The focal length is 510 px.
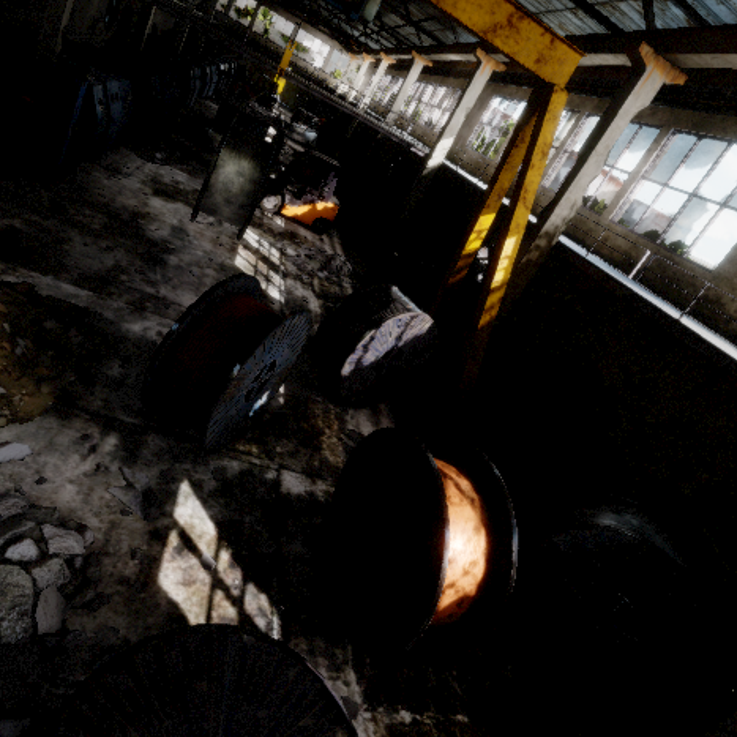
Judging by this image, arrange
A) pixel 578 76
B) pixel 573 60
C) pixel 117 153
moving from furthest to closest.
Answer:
1. pixel 578 76
2. pixel 117 153
3. pixel 573 60

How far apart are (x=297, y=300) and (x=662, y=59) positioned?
876 cm

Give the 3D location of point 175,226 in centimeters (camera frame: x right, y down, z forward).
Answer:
(-454, -342, 1180)

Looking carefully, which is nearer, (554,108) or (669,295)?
(554,108)

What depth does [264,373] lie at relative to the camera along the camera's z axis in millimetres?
6393

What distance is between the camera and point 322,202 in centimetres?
1649

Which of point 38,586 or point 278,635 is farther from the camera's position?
point 278,635

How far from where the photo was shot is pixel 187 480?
605 centimetres

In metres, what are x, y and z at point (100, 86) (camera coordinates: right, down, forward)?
(-6.69, -7.10, 12.14)

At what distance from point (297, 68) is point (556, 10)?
42.3 metres

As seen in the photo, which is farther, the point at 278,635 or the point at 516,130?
the point at 516,130

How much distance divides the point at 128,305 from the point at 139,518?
13.7 ft

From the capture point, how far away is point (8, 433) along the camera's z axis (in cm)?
544

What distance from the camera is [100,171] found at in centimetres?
1233

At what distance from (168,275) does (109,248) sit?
3.69 ft

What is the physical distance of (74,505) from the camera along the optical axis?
517 cm

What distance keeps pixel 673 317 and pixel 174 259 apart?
30.3ft

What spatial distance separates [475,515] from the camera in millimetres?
5005

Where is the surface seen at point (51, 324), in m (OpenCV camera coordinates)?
(-4.29, -0.64, 6.97)

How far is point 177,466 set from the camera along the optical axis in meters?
6.15

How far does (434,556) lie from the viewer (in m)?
4.50

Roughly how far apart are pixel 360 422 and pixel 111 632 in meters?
4.95

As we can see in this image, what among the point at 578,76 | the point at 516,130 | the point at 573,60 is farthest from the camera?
the point at 578,76
